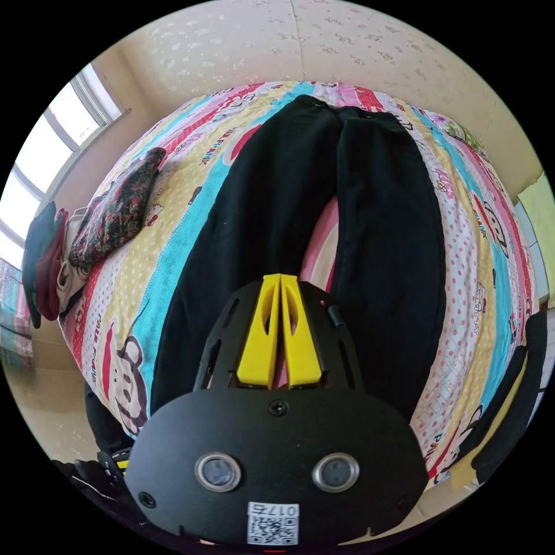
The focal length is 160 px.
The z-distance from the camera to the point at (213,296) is 7.5 inches.
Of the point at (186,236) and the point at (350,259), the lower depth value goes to the point at (350,259).
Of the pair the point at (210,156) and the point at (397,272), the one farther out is the point at (210,156).
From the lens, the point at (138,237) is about 10.0 inches away.
